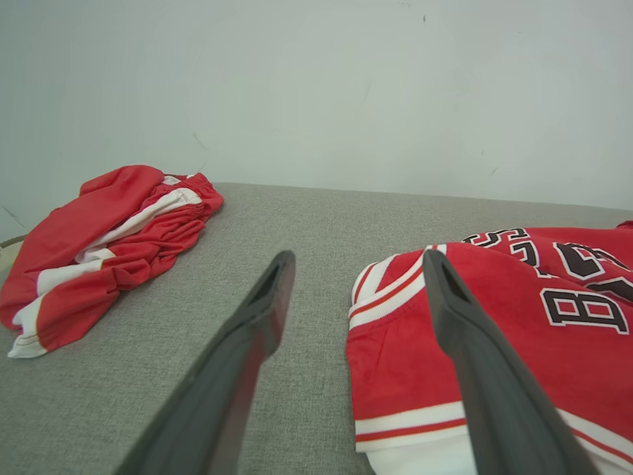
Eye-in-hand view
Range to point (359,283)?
22.4 cm.
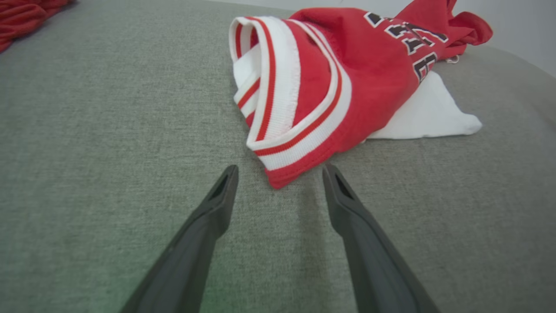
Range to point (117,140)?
11.2 cm.
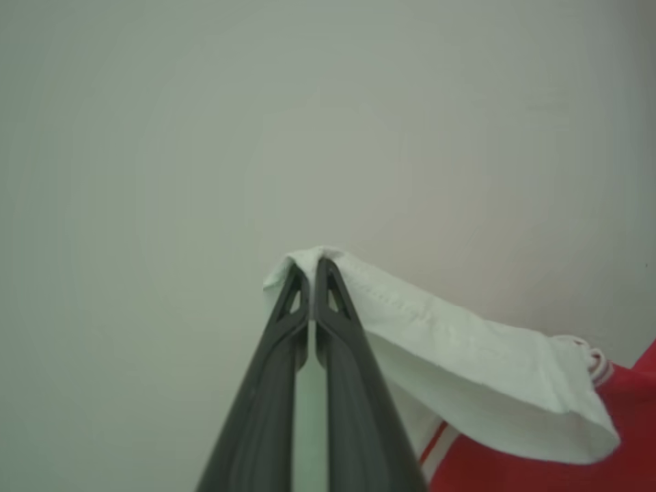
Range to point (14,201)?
26.1 cm.
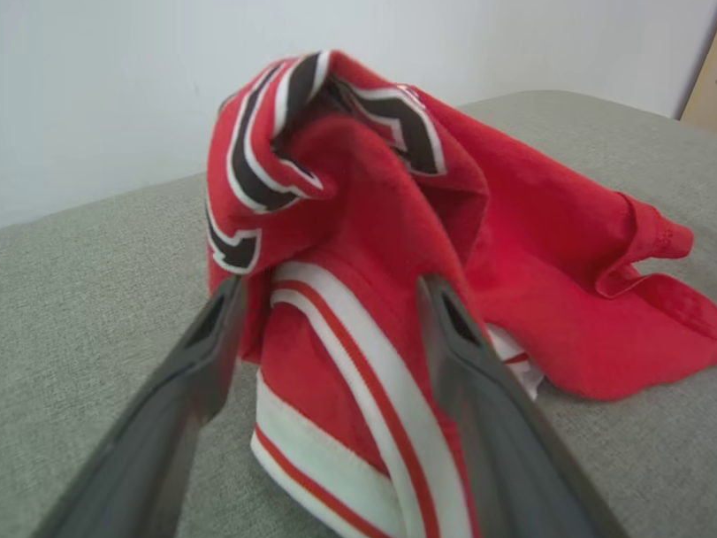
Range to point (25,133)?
37.5 cm.
